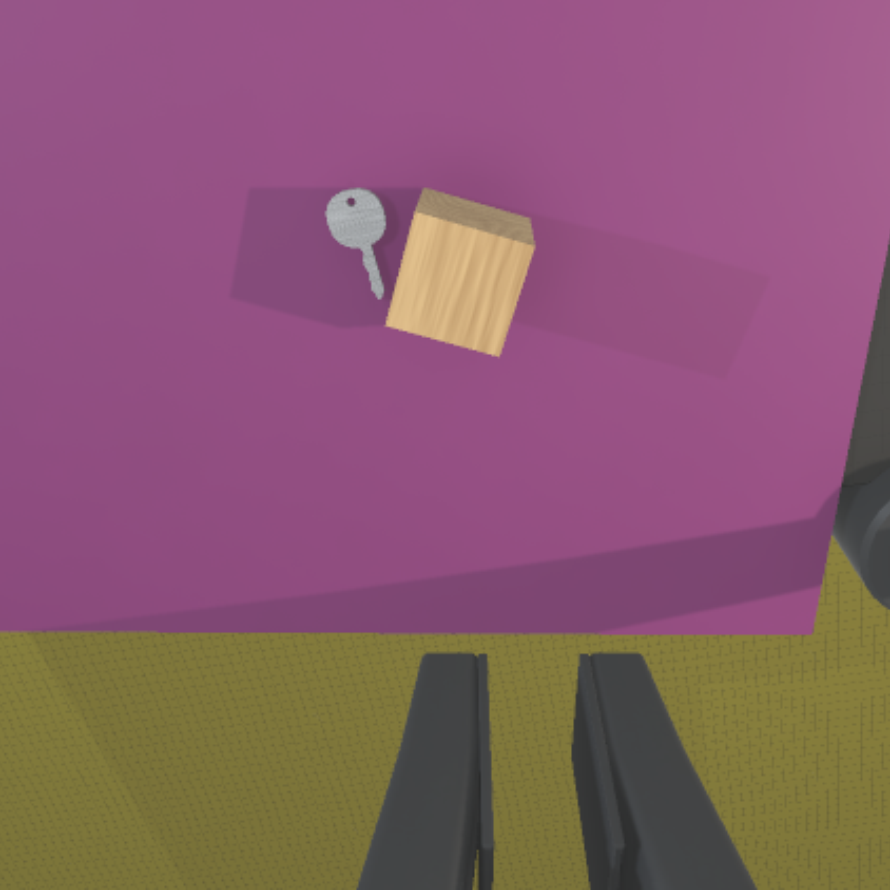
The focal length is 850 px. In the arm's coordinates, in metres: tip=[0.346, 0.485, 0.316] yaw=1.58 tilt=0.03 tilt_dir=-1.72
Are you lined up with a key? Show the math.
Key: pixel (359, 226)
Going straight down, the gripper lands at: (504, 258)
Offset right in the image ≈ -0.063 m
Offset up in the image ≈ 0.000 m
Image right, in the arm's axes = (cos(yaw), sin(yaw)) = (cos(1.58), sin(1.58)) = (-0.009, 1.000)
Image up, in the arm's axes = (-sin(yaw), cos(yaw)) = (-1.000, -0.009)
Move = offset right · image right + offset up · image up = -0.063 · (-0.009, 1.000) + 0.000 · (-1.000, -0.009) = (0.001, -0.063) m
Goal = tip + move = (0.346, 0.485) + (0.001, -0.063) = (0.347, 0.422) m
Distance to move = √(0.001² + (-0.063)²) = 0.063 m
Lined up (within 0.02 m)? 0.063 ≥ 0.02, so no
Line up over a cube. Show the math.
Cube: pixel (460, 273)
Going straight down, the gripper lands at: (504, 258)
Offset right in the image ≈ -0.017 m
Offset up in the image ≈ -0.007 m
Image right, in the arm's axes = (cos(yaw), sin(yaw)) = (cos(1.58), sin(1.58)) = (-0.009, 1.000)
Image up, in the arm's axes = (-sin(yaw), cos(yaw)) = (-1.000, -0.009)
Move = offset right · image right + offset up · image up = -0.017 · (-0.009, 1.000) + (-0.007) · (-1.000, -0.009) = (0.007, -0.017) m
Goal = tip + move = (0.346, 0.485) + (0.007, -0.017) = (0.353, 0.468) m
Distance to move = √(0.007² + (-0.017)²) = 0.018 m
Lined up before moving (within 0.02 m)? 0.018 < 0.02, so yes
